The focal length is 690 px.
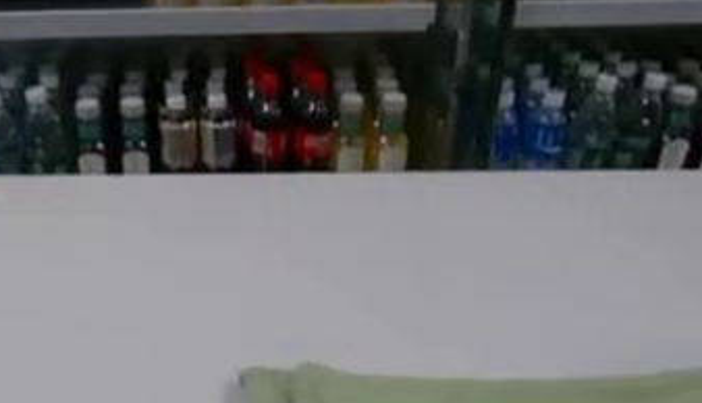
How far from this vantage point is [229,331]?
0.946 ft

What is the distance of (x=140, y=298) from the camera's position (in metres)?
0.303

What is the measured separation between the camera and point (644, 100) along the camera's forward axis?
1.243 metres

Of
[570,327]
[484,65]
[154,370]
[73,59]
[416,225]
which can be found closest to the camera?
[154,370]

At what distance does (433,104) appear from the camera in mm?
1154

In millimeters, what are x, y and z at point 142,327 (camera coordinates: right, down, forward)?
(-91, 54, 286)

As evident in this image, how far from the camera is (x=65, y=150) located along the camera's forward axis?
3.679ft

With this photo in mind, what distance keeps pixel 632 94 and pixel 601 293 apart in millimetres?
996

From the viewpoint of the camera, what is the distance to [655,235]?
1.263 ft

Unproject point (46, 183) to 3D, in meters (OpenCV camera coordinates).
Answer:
(-0.181, -0.011, 0.388)

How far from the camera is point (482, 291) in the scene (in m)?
0.330

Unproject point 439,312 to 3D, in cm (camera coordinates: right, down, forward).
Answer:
(3.8, 5.0, 31.3)

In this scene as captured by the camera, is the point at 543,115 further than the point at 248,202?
Yes

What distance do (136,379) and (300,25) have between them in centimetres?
88.0

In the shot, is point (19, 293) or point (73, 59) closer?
point (19, 293)

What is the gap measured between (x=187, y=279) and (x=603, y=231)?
0.220 m

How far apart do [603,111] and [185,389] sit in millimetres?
1111

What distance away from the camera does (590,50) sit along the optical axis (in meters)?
1.375

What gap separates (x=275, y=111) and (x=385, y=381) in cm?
91.5

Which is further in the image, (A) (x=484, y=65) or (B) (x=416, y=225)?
(A) (x=484, y=65)

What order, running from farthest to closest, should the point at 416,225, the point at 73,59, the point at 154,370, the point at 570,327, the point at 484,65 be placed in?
the point at 73,59, the point at 484,65, the point at 416,225, the point at 570,327, the point at 154,370

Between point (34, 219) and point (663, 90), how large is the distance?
45.32 inches

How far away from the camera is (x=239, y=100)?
3.853 ft
